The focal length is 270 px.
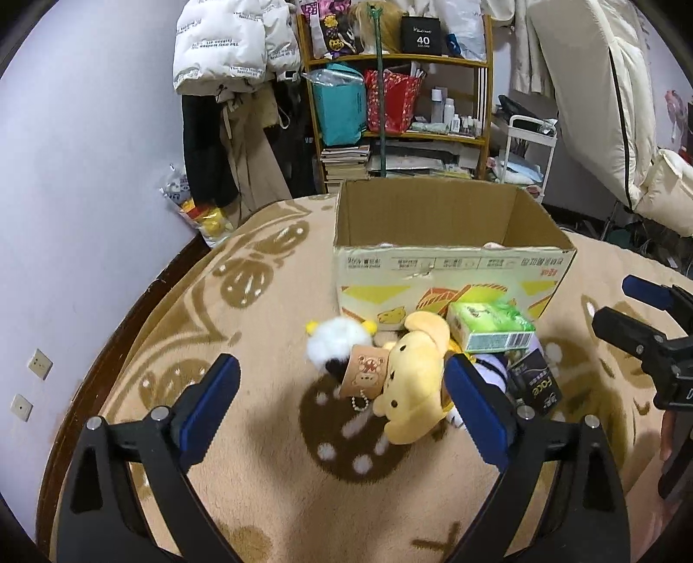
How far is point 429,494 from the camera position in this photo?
0.532 ft

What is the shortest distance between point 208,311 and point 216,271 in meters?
0.08

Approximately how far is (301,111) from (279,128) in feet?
0.43

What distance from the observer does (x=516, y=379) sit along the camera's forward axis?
0.653ft

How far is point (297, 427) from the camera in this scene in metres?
0.22

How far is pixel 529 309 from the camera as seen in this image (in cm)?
24.8

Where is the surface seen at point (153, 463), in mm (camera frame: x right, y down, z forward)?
(-49, 47, 44)

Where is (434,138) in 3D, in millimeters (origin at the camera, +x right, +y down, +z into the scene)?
(347, -546, 867)

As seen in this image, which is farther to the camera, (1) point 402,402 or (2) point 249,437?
(2) point 249,437

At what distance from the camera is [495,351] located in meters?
0.20

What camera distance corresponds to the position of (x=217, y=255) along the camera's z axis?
1.487 feet

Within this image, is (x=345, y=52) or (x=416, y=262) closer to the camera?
(x=416, y=262)

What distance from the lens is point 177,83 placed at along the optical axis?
0.46 metres

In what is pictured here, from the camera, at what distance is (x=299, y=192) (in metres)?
1.12

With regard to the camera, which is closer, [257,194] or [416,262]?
[416,262]

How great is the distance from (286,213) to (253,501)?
19.20 inches

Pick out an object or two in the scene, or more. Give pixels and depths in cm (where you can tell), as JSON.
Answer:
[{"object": "open cardboard box", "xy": [451, 269], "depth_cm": 21.1}, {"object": "crowded wooden shelf", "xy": [433, 136], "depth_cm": 85.6}, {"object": "beige patterned rug", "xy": [260, 455], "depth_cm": 19.7}, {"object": "white fluffy plush", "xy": [338, 342], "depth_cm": 22.5}, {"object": "yellow plush", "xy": [416, 381], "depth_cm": 18.6}, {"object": "folded mattress", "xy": [607, 100]}]

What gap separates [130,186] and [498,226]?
115.0 centimetres
